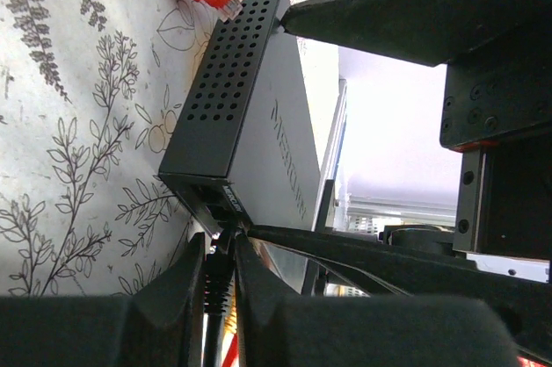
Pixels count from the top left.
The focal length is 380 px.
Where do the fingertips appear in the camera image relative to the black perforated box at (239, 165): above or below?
Below
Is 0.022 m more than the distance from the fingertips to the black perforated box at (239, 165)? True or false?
False
